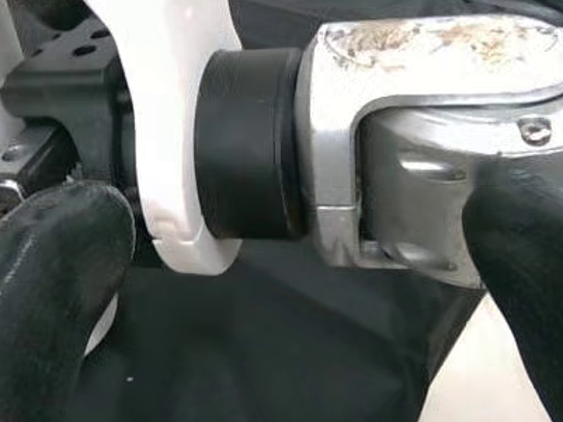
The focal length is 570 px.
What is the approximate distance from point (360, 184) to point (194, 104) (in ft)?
0.12

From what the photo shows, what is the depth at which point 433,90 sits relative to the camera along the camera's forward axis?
0.11m

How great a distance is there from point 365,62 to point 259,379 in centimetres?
11.3

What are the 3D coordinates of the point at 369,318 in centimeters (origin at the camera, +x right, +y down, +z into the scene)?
(3.0, 3.7, 20.3)

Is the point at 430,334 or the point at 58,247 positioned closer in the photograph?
the point at 58,247

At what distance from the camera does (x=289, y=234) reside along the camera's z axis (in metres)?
0.12

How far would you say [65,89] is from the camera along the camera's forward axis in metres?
0.12

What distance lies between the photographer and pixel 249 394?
18.2cm

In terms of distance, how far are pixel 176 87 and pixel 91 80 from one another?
0.064ft

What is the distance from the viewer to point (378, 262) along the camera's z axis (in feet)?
0.43

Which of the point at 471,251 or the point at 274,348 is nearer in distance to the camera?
the point at 471,251

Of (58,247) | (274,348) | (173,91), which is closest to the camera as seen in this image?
(58,247)

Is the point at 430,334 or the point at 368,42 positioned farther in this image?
the point at 430,334

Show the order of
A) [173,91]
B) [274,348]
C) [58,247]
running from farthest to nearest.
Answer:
[274,348] → [173,91] → [58,247]

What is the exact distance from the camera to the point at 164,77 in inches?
4.13

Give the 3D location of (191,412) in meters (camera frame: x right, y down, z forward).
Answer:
(-0.027, 0.061, 0.178)

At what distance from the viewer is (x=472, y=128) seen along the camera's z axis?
0.353ft

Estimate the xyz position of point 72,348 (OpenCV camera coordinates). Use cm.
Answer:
(-2.8, 1.8, 7.6)

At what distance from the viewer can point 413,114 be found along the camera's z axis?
10.9 cm

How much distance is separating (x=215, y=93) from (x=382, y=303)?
119 mm

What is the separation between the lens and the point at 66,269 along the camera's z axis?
0.07 meters

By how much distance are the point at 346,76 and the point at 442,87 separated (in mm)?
18
